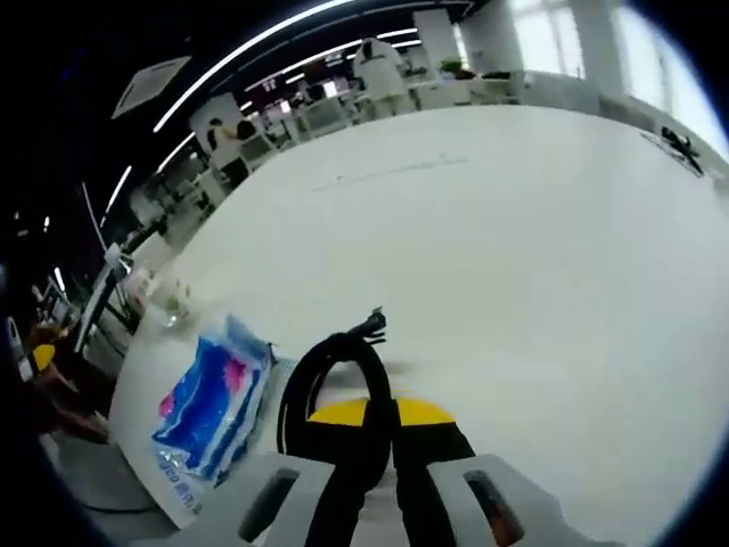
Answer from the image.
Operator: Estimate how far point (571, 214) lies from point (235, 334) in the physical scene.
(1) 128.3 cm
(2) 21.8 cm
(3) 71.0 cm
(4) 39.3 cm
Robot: (4) 39.3 cm
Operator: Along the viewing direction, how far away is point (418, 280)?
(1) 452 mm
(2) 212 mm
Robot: (2) 212 mm
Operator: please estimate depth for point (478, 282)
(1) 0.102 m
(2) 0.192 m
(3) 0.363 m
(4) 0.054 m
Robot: (2) 0.192 m
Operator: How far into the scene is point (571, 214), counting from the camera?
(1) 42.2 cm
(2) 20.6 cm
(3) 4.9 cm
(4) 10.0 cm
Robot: (2) 20.6 cm
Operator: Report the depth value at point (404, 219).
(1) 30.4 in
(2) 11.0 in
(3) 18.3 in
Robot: (2) 11.0 in
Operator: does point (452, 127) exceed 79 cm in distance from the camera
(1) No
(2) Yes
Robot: (1) No
